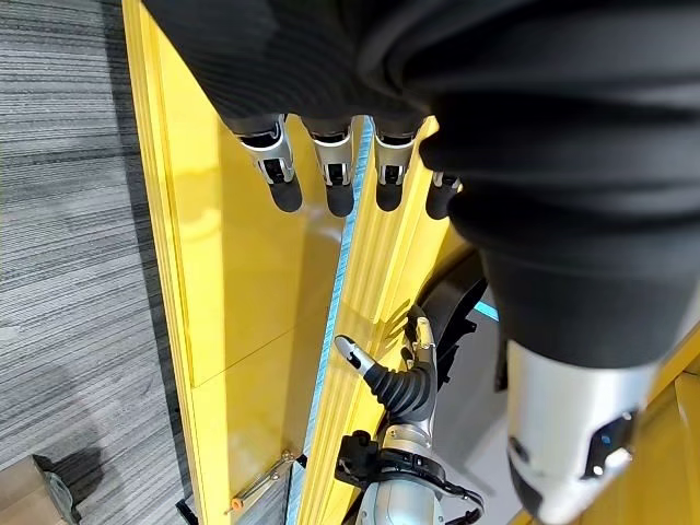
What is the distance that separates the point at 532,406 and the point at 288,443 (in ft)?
4.178

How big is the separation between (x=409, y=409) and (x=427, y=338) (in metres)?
0.070

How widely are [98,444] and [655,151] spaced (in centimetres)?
104.2

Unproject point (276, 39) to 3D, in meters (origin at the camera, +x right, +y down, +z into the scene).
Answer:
(-0.016, -0.046, 0.066)

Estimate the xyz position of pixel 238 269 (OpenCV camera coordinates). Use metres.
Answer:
(-0.219, -0.025, 0.629)

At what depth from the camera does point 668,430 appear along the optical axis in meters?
0.479

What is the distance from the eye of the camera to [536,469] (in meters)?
0.081

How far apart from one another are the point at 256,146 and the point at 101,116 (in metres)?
0.552

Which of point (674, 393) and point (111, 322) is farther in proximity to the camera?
point (111, 322)

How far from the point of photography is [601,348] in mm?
61

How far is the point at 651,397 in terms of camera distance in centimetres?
53.7

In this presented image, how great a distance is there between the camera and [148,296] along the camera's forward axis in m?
0.714

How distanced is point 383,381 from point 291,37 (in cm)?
26.5

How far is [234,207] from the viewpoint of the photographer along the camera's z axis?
1.831ft

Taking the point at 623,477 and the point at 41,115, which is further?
the point at 623,477

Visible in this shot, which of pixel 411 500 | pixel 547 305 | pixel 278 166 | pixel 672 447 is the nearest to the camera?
pixel 547 305

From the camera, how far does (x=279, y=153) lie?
0.129 metres

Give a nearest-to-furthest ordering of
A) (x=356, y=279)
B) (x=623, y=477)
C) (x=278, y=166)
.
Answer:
(x=278, y=166) → (x=356, y=279) → (x=623, y=477)

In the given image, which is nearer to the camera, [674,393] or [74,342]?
[674,393]

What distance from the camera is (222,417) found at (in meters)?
0.810

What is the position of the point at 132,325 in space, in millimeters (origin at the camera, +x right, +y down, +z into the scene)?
(-467, 87, 717)

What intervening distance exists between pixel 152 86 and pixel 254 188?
20.1 centimetres

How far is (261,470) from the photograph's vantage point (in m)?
1.124
